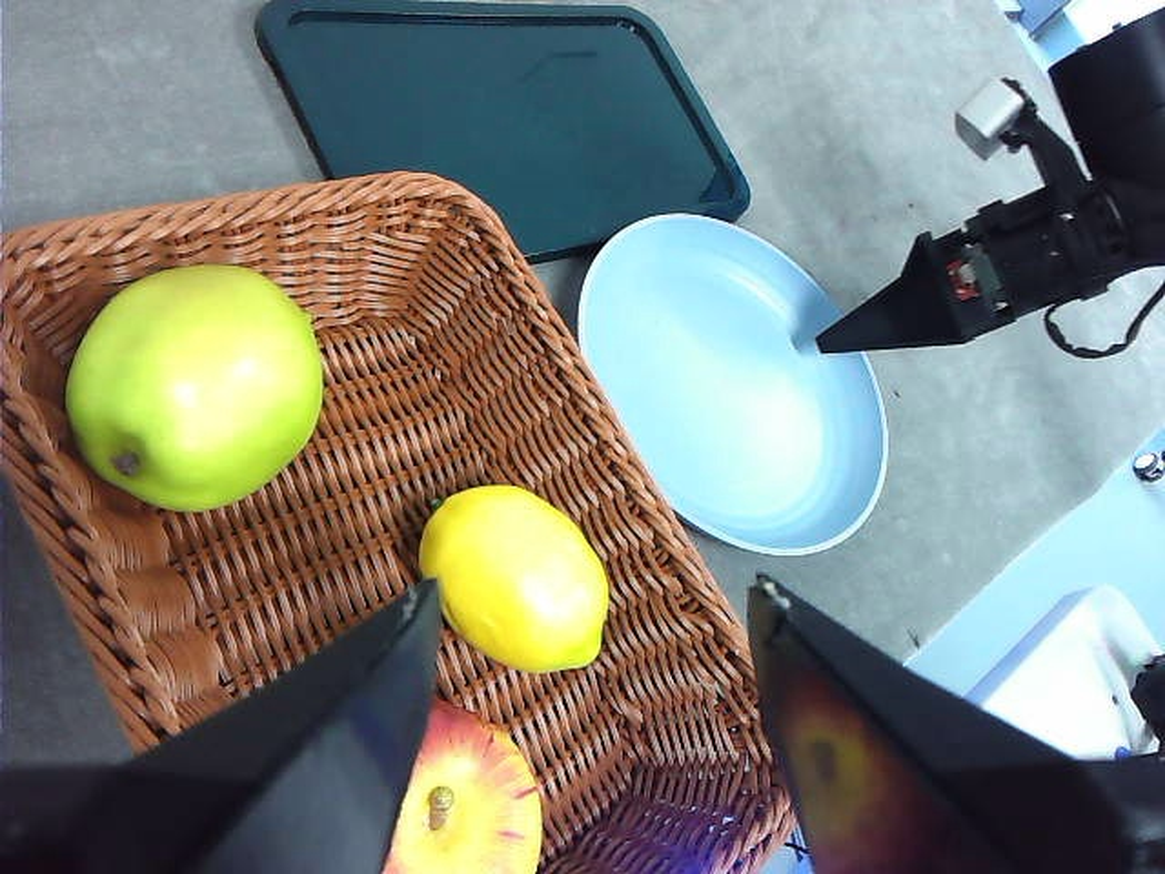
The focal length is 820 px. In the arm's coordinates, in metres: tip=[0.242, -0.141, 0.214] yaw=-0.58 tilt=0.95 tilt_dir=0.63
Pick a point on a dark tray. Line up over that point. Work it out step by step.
Dark tray: pixel (499, 110)
Where the gripper would land: (340, 773)
Offset right in the image ≈ 0.035 m
Offset up in the image ≈ 0.347 m
Image right, in the arm's axes = (cos(yaw), sin(yaw)) = (cos(-0.58), sin(-0.58)) = (0.836, -0.548)
Image up, in the arm's axes = (-sin(yaw), cos(yaw)) = (0.548, 0.836)
Move = offset right * image right + offset up * image up = 0.035 * (0.836, -0.548) + 0.347 * (0.548, 0.836) = (0.219, 0.271) m
Goal = tip + move = (0.242, -0.141) + (0.219, 0.271) = (0.461, 0.130) m
Distance to move = sqrt(0.219^2 + 0.271^2) = 0.348 m
Lined up already (within 0.02 m)? 0.348 >= 0.02, so no
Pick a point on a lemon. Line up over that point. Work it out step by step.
Lemon: pixel (516, 576)
Where the gripper would land: (340, 773)
Offset right in the image ≈ 0.038 m
Offset up in the image ≈ 0.056 m
Image right, in the arm's axes = (cos(yaw), sin(yaw)) = (cos(-0.58), sin(-0.58)) = (0.836, -0.548)
Image up, in the arm's axes = (-sin(yaw), cos(yaw)) = (0.548, 0.836)
Move = offset right * image right + offset up * image up = 0.038 * (0.836, -0.548) + 0.056 * (0.548, 0.836) = (0.062, 0.026) m
Goal = tip + move = (0.242, -0.141) + (0.062, 0.026) = (0.304, -0.115) m
Distance to move = sqrt(0.062^2 + 0.026^2) = 0.067 m
Lined up already (within 0.02 m)? 0.067 >= 0.02, so no
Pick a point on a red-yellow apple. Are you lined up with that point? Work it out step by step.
Red-yellow apple: pixel (465, 811)
Where the gripper would land: (340, 773)
Offset right in the image ≈ 0.023 m
Offset up in the image ≈ -0.018 m
Image right, in the arm's axes = (cos(yaw), sin(yaw)) = (cos(-0.58), sin(-0.58)) = (0.836, -0.548)
Image up, in the arm's axes = (-sin(yaw), cos(yaw)) = (0.548, 0.836)
Move = offset right * image right + offset up * image up = 0.023 * (0.836, -0.548) + (-0.018) * (0.548, 0.836) = (0.009, -0.028) m
Goal = tip + move = (0.242, -0.141) + (0.009, -0.028) = (0.251, -0.169) m
Distance to move = sqrt(0.009^2 + (-0.028)^2) = 0.029 m
Lined up (within 0.02 m)? 0.029 >= 0.02, so no
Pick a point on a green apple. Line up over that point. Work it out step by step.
Green apple: pixel (197, 385)
Where the gripper would land: (340, 773)
Offset right in the image ≈ -0.072 m
Offset up in the image ≈ 0.093 m
Image right, in the arm's axes = (cos(yaw), sin(yaw)) = (cos(-0.58), sin(-0.58)) = (0.836, -0.548)
Image up, in the arm's axes = (-sin(yaw), cos(yaw)) = (0.548, 0.836)
Move = offset right * image right + offset up * image up = -0.072 * (0.836, -0.548) + 0.093 * (0.548, 0.836) = (-0.009, 0.117) m
Goal = tip + move = (0.242, -0.141) + (-0.009, 0.117) = (0.233, -0.024) m
Distance to move = sqrt((-0.009)^2 + 0.117^2) = 0.117 m
Lined up already (within 0.02 m)? 0.117 >= 0.02, so no
